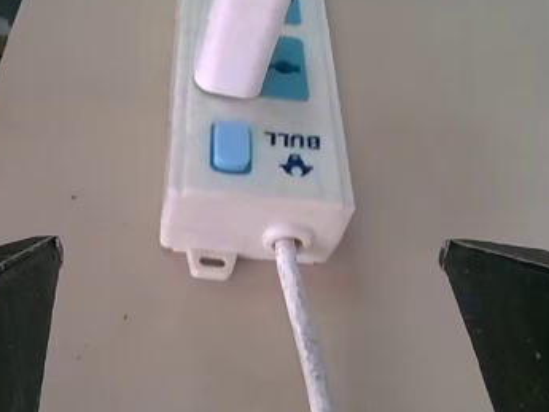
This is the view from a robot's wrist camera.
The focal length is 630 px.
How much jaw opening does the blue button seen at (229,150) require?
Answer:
about 1.2 centimetres
